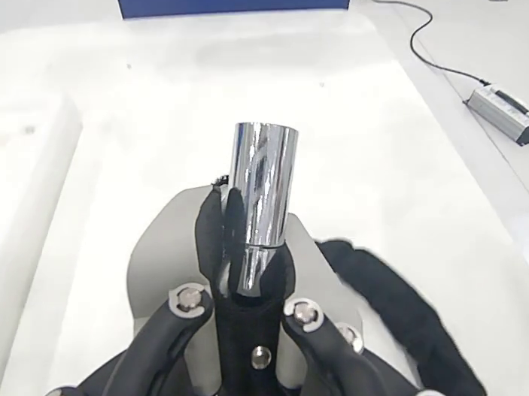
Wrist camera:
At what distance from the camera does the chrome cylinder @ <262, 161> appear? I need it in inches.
Close to 4.2 in.
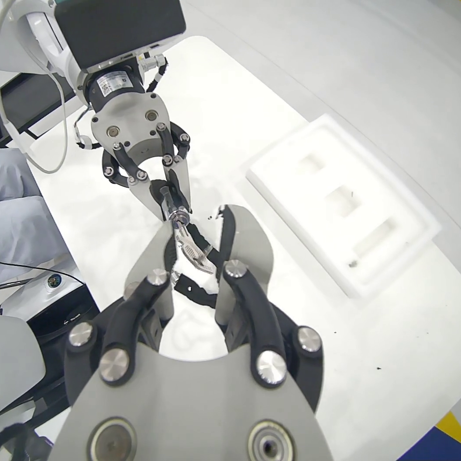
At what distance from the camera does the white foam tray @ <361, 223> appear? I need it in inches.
Close to 14.5 in.
